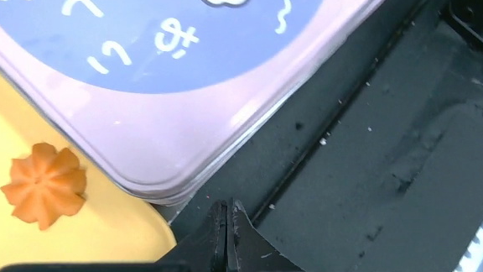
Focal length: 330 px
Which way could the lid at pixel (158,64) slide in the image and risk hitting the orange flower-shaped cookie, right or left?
left
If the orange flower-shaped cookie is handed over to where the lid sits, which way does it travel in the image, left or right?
right
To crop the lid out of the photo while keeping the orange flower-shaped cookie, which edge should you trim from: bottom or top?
top
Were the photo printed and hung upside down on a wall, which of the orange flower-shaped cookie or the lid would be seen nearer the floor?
the lid
